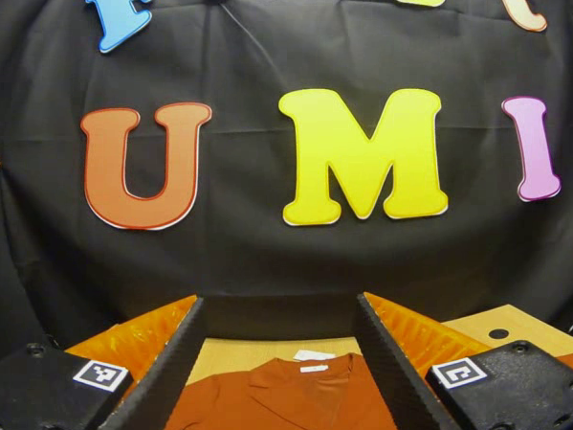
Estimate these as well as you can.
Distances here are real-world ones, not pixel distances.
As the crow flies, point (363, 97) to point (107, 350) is 24.4 inches.
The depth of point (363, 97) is 22.3 inches.
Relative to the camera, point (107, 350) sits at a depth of 3.4 inches.
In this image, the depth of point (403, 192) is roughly 22.7 inches.
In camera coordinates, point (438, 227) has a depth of 22.7 inches.
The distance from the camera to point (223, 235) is 23.2 inches.
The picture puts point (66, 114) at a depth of 21.9 inches.
